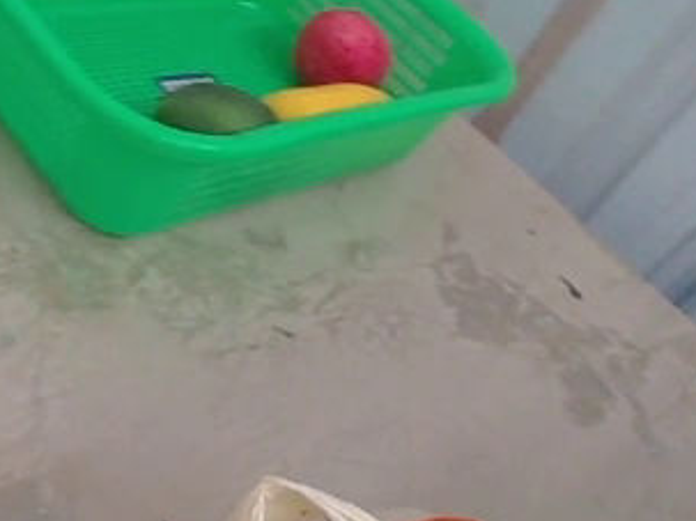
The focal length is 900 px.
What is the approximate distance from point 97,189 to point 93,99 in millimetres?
64

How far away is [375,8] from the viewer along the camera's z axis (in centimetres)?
70.3

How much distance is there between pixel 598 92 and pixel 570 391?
315mm

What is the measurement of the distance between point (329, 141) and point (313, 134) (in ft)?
0.198

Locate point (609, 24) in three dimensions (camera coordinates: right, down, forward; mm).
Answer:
(210, -192, 781)

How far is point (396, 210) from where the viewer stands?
2.096ft

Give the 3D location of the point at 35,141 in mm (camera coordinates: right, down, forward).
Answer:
(-164, -63, 455)

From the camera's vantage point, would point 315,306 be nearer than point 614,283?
Yes

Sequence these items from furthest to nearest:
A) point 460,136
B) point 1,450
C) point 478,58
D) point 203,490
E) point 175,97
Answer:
point 460,136 → point 478,58 → point 175,97 → point 203,490 → point 1,450

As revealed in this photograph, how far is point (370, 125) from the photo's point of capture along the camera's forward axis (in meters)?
0.509

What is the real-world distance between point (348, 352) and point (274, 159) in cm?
11.4

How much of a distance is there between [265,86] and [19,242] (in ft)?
0.903

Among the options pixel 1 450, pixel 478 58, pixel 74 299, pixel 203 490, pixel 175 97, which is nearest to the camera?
pixel 1 450

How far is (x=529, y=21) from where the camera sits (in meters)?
0.815

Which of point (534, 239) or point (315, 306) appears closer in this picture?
point (315, 306)

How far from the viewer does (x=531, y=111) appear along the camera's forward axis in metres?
0.833

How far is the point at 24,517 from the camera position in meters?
0.333

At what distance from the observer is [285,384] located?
46.2 centimetres

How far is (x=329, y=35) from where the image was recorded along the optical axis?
64.9 cm

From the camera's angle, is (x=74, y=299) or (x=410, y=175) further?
(x=410, y=175)

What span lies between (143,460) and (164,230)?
157mm

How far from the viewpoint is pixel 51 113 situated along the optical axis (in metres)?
0.424

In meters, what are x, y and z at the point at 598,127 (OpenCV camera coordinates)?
(0.208, -0.112, 0.805)
